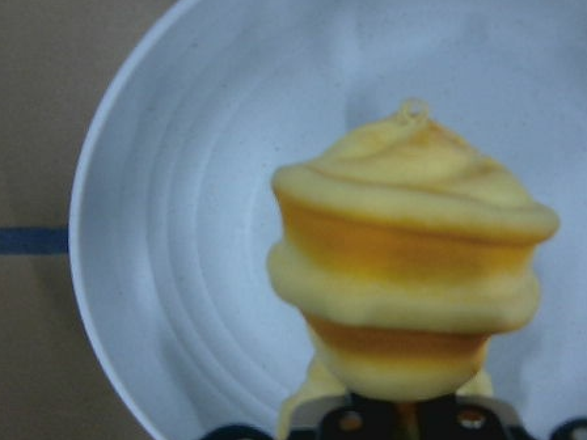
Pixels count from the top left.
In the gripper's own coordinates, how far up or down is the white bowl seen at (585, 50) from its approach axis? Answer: 84 millimetres up
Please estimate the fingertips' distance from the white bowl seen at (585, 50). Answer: around 99 millimetres
